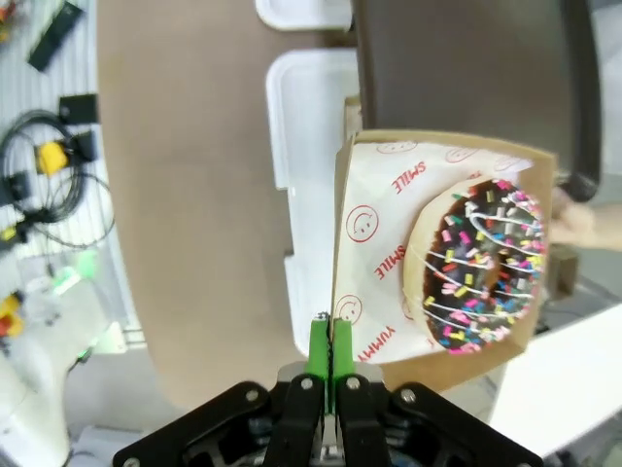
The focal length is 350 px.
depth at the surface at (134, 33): 0.403m.
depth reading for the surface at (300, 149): 0.480m.
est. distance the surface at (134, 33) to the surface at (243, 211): 0.318m.
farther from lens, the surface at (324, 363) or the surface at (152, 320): The surface at (152, 320).
